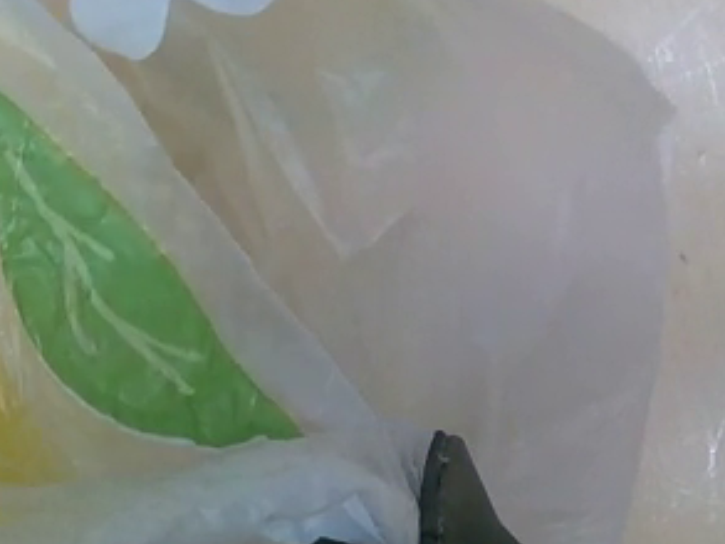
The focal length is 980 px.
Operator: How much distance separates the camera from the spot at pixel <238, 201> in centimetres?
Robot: around 21.3 cm
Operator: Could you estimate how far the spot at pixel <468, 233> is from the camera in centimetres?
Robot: around 21.0 cm
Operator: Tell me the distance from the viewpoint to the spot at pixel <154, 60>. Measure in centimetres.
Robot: around 21.4 cm
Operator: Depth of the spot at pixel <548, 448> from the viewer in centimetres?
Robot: around 20.9 cm
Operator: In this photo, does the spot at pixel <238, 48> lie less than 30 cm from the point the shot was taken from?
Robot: yes
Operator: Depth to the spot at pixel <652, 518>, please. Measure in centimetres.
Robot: around 21.0 cm
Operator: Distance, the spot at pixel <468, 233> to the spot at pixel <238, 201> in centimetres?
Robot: around 4.9 cm
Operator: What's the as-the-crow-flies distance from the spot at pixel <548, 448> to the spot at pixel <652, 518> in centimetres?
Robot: around 2.9 cm
